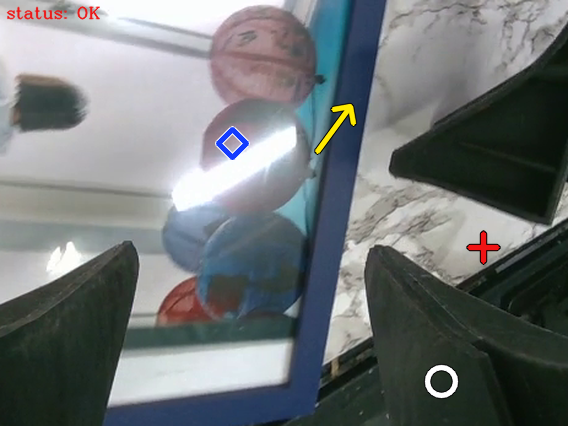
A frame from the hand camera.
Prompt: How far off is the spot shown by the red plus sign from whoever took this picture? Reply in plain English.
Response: 37.1 cm.

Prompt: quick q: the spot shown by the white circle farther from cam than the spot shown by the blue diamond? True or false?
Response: False

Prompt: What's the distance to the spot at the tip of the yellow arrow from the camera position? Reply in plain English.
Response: 26.8 cm or so.

